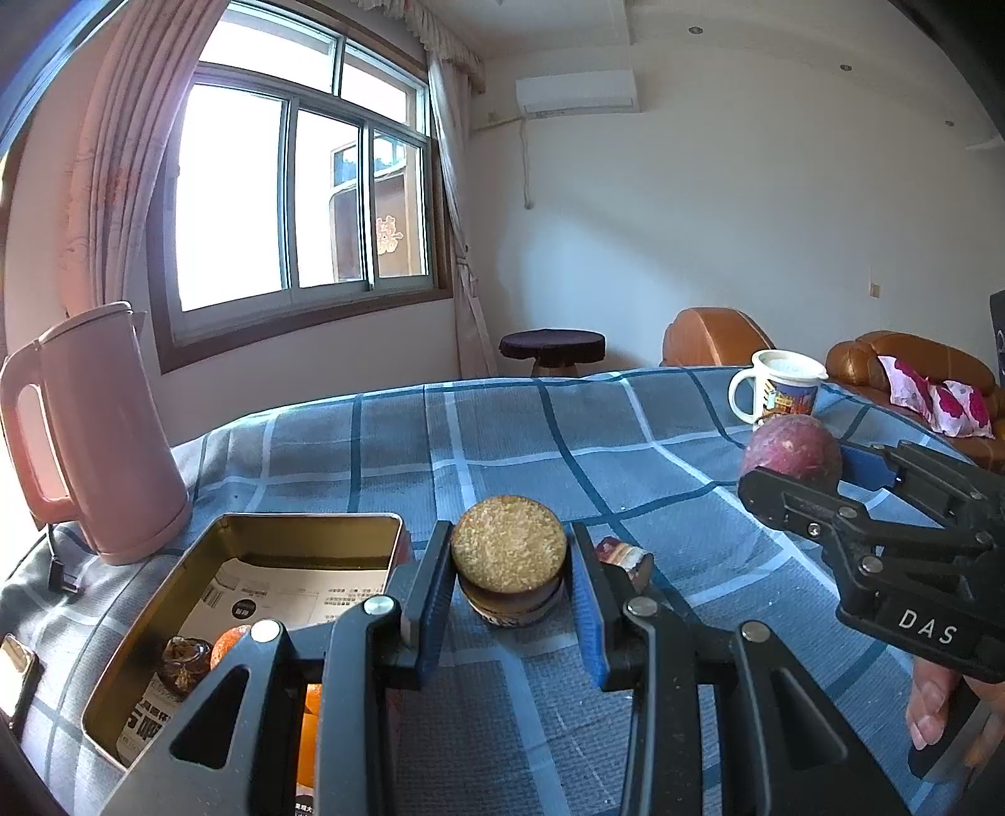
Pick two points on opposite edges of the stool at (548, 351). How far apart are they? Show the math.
Real size ≈ 59.6 cm
Opposite edges: (500, 351), (605, 353)
Apparent size = √((605 − 500)² + (353 − 351)²) = 105 px
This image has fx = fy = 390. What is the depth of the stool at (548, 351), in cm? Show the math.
Distance from the camera = focal length × real size ÷ apparent size = 390 × 59.6 ÷ 105 = 221.4 cm
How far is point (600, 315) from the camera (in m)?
2.460
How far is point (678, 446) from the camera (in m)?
0.395
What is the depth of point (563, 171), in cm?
211.9
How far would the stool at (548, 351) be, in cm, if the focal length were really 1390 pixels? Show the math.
Distance from the camera = focal length × real size ÷ apparent size = 1390 × 59.6 ÷ 105 = 789.0 cm
